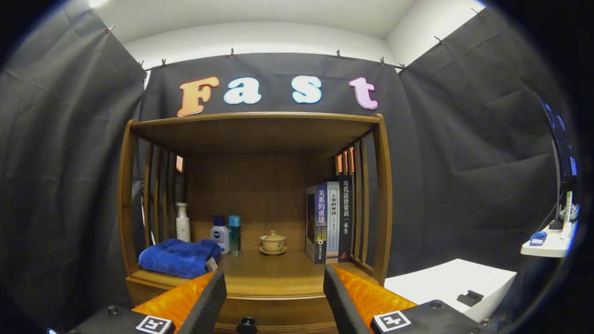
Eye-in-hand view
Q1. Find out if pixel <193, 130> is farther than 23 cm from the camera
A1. yes

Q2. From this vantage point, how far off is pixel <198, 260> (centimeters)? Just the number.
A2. 37.8

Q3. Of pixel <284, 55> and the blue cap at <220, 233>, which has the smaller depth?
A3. blue cap at <220, 233>

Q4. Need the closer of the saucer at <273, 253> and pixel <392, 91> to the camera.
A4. saucer at <273, 253>

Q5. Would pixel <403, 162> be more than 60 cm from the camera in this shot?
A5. yes

